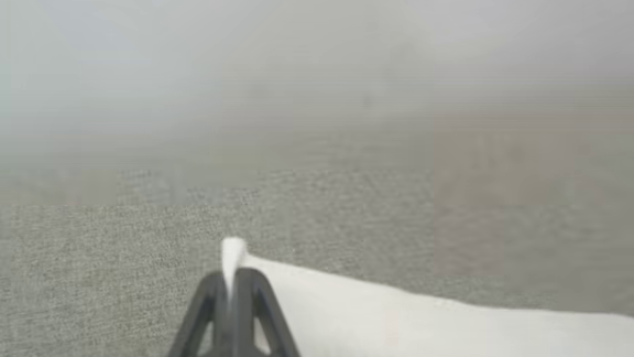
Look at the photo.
quick check: the spot at (221, 95) or the spot at (576, 303) closer to cam?
[A] the spot at (221, 95)
[B] the spot at (576, 303)
B
quick check: the spot at (479, 0) or the spot at (62, 40) closer to cam?
[A] the spot at (62, 40)
[B] the spot at (479, 0)
A
quick check: the spot at (244, 179) or the spot at (10, 276) closer to cam?
[A] the spot at (244, 179)
[B] the spot at (10, 276)
B
